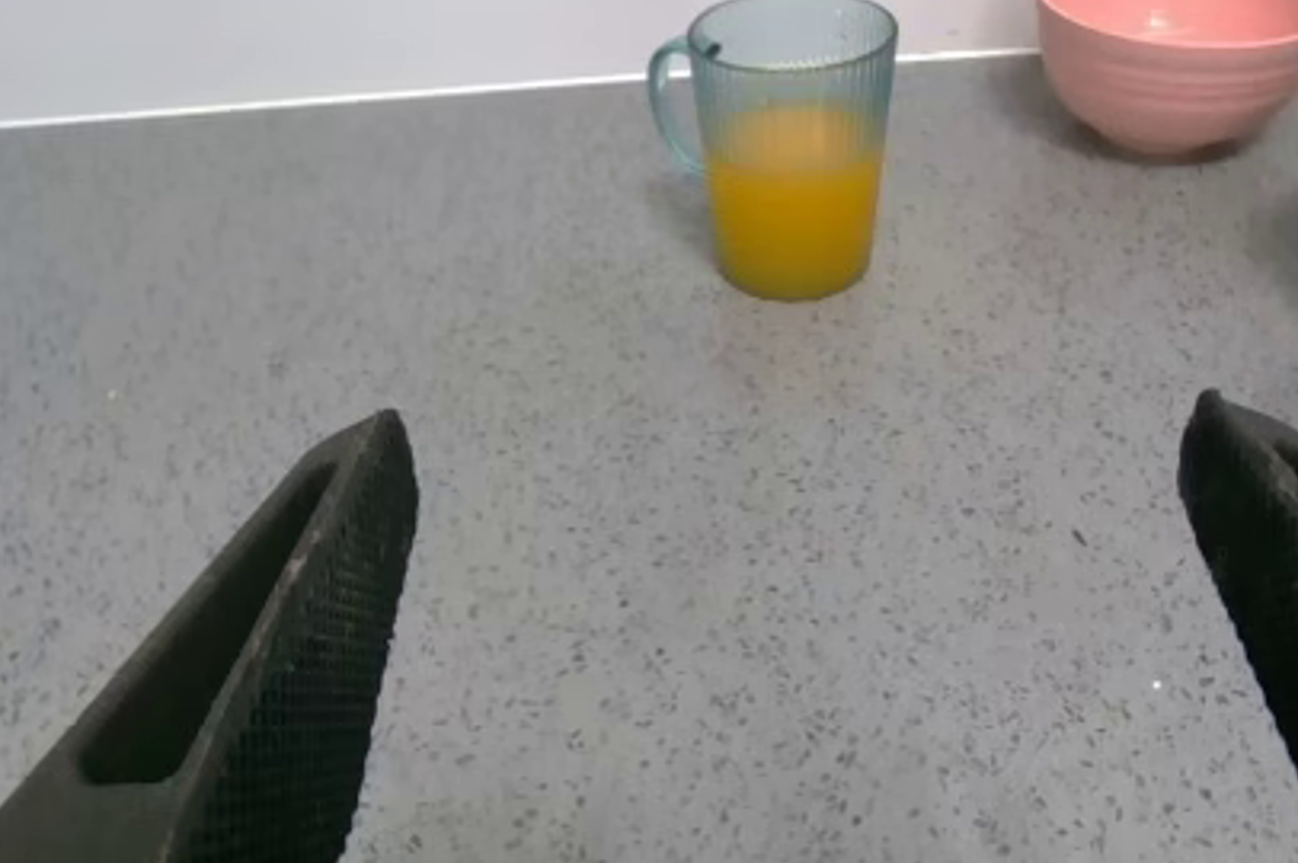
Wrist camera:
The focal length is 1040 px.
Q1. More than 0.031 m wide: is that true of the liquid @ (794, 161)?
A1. yes

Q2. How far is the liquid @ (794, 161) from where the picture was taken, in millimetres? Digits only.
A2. 410

